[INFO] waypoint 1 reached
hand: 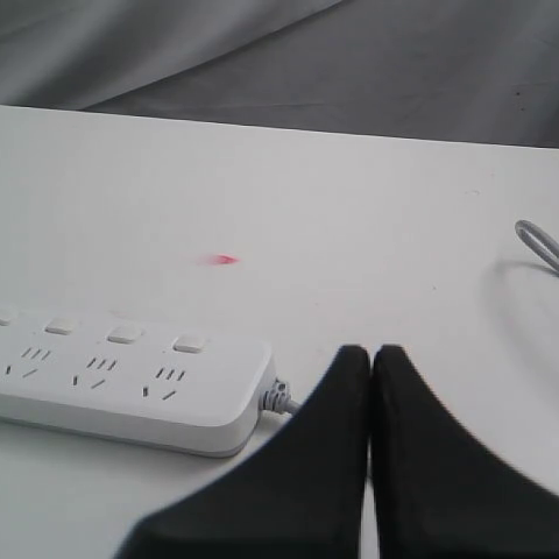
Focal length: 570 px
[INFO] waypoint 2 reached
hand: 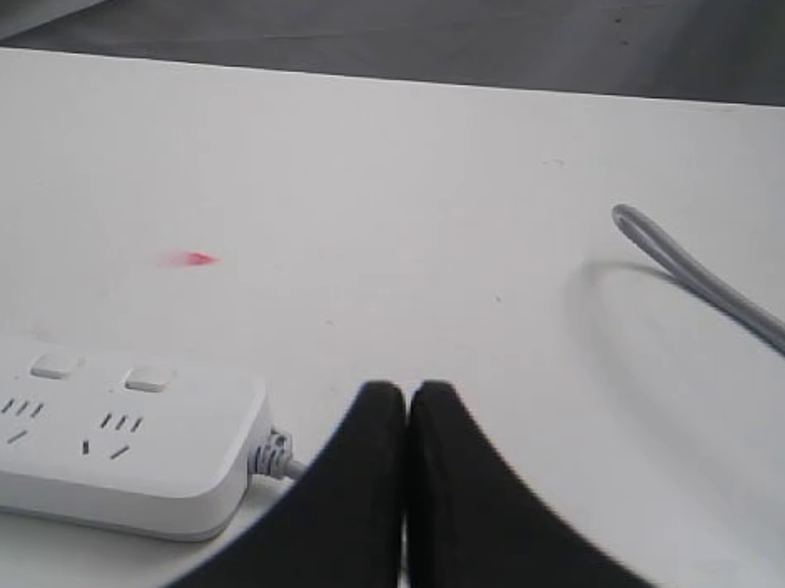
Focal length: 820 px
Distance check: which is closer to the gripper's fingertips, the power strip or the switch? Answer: The power strip
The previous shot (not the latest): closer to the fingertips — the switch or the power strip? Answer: The power strip
